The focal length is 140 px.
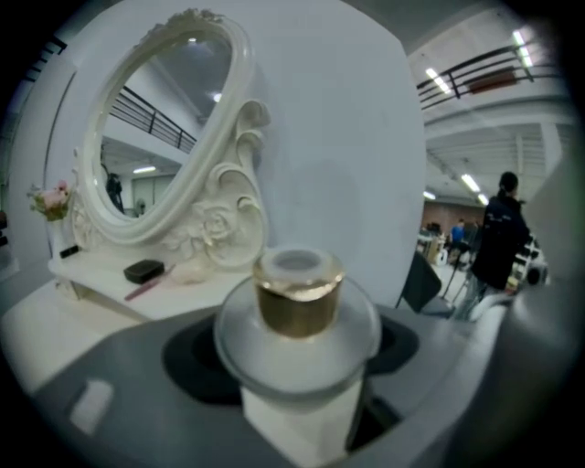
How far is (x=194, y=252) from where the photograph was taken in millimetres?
231

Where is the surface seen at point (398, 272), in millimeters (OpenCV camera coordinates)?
(404, 149, 445)

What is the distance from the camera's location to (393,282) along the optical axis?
450 mm

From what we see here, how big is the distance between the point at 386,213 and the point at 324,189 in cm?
21.6

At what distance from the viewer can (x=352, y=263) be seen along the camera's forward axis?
0.380 m

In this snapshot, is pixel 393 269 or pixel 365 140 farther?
pixel 393 269

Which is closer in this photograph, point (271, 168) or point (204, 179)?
point (204, 179)

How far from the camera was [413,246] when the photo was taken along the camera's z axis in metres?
0.436

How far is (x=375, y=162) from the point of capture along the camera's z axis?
1.078ft

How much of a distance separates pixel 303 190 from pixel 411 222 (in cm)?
41.8

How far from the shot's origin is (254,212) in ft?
0.772

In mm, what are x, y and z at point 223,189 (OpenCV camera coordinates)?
(-122, -78, 219)

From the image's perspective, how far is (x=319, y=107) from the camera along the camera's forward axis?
0.883 feet

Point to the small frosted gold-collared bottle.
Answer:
(297, 301)

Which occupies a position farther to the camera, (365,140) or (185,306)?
(365,140)

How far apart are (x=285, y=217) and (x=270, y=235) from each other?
0.181 feet

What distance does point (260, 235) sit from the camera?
0.810 ft

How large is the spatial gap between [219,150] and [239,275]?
0.226 m
